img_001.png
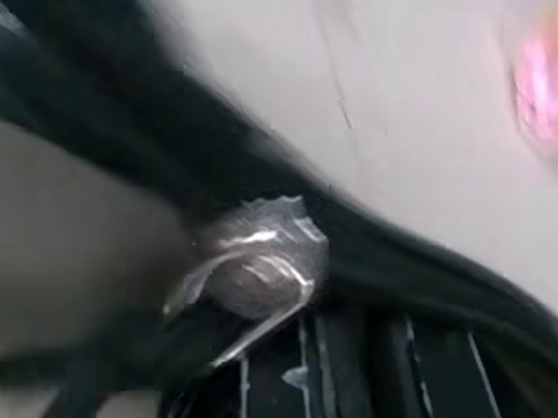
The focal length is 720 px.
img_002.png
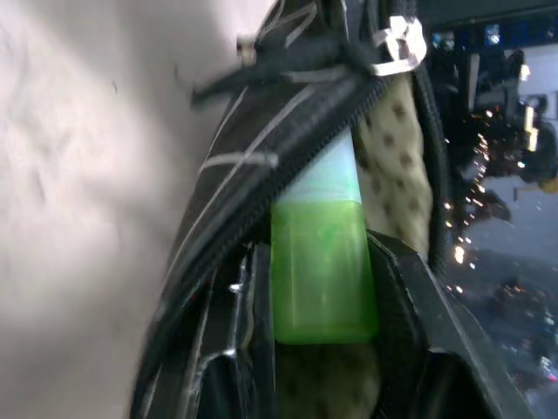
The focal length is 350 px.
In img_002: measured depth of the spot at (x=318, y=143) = 8.2 centimeters
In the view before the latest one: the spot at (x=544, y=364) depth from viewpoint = 7.7 centimeters
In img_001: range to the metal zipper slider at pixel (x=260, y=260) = 7.4 centimeters
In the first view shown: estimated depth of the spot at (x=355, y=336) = 7.4 centimeters
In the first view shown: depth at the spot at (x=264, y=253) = 7.4 centimeters
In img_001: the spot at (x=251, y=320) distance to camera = 7.2 centimeters
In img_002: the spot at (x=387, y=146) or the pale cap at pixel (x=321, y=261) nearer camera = the pale cap at pixel (x=321, y=261)
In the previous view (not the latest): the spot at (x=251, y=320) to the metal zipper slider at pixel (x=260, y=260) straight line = 0.6 centimeters
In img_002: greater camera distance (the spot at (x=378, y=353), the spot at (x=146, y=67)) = the spot at (x=146, y=67)
